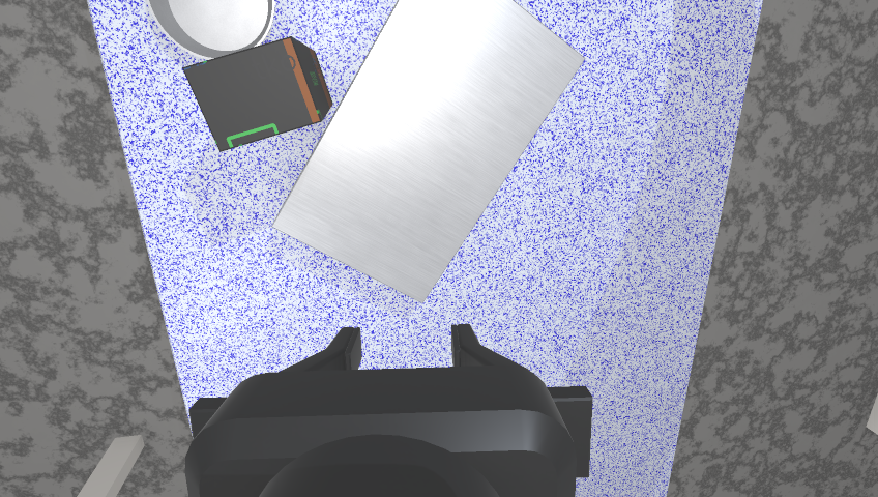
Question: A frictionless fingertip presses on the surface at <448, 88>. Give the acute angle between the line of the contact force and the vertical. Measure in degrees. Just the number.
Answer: 0

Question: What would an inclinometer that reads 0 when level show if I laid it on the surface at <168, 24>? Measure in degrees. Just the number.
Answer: 74

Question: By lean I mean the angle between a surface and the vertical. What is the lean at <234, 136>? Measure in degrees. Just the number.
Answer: 90

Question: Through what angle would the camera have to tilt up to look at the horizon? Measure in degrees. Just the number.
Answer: 68

